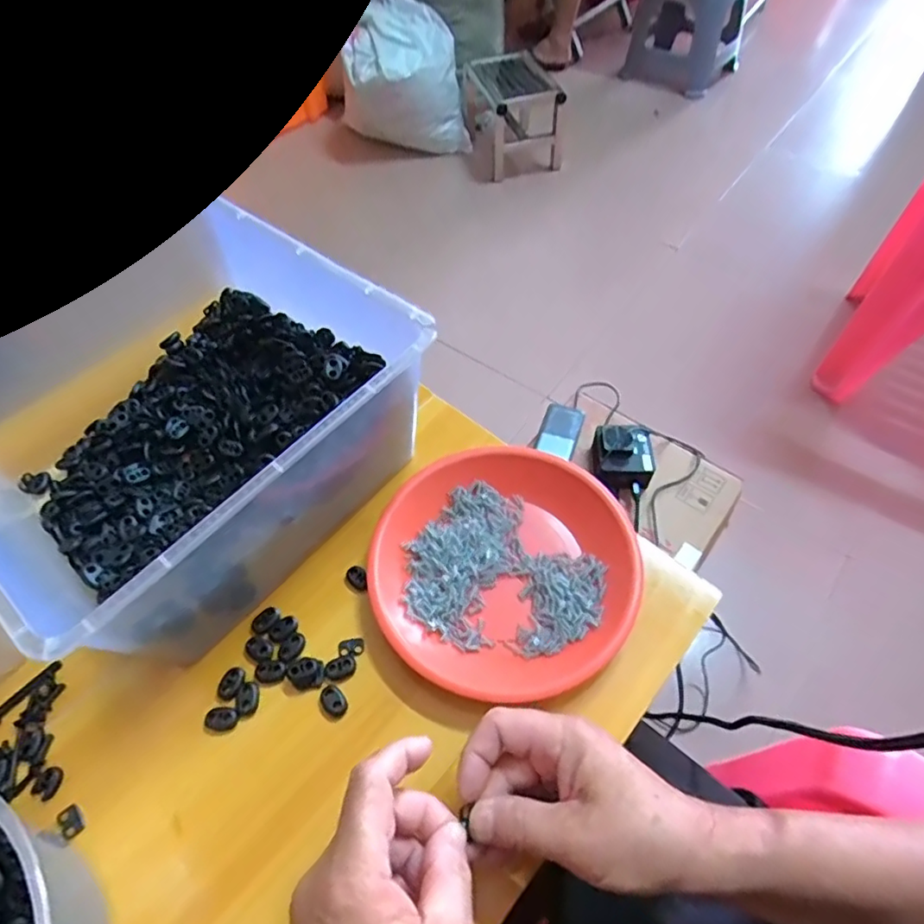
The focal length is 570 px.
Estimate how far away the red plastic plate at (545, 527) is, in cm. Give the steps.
Edge pixels: (366, 575), (643, 575)
Actual size ≈ 20.7 cm
Size in the image = 643 − 366 = 277 px
Depth = focal length × actual size / size in the image = 570 × 20.7 / 277 = 42.6 cm
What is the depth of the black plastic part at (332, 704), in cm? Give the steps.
Edge pixels: (333, 684), (333, 720)
Actual size ≈ 2.5 cm
Size in the image = 720 − 684 = 36 px
Depth = focal length × actual size / size in the image = 570 × 2.5 / 36 = 39.6 cm
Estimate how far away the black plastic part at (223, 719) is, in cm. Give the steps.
Edge pixels: (203, 720), (239, 720)
Actual size ≈ 2.4 cm
Size in the image = 239 − 203 = 36 px
Depth = focal length × actual size / size in the image = 570 × 2.4 / 36 = 38.0 cm
